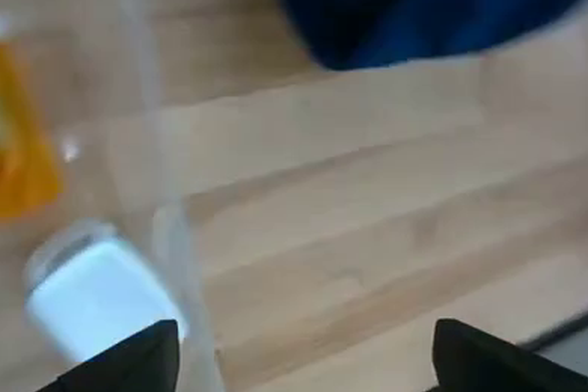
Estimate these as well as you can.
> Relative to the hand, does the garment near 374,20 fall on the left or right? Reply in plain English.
right
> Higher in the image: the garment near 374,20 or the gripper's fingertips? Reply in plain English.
The garment near 374,20 is higher in the image.
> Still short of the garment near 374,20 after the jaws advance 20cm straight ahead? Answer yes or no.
no
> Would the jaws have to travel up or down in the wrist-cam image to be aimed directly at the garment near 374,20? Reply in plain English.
Go up to aim at the garment near 374,20.
